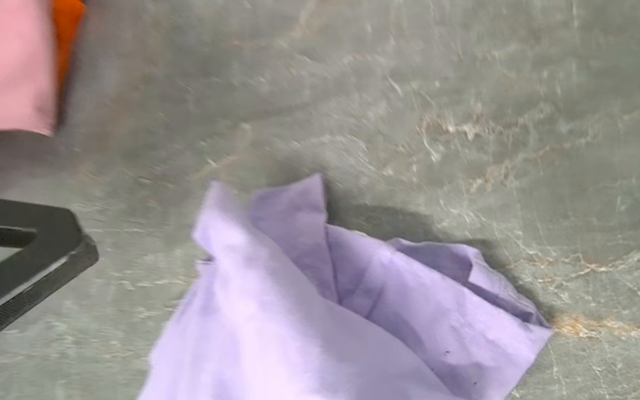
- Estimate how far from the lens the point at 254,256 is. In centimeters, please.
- Approx. 23.5 centimeters.
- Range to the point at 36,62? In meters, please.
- Approx. 0.465 meters.
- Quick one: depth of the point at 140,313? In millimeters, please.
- Approx. 372 millimeters.
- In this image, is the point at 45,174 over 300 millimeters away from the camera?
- Yes.
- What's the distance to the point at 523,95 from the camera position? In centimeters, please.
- Approx. 25.8 centimeters.
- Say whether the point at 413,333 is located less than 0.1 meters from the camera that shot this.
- No.
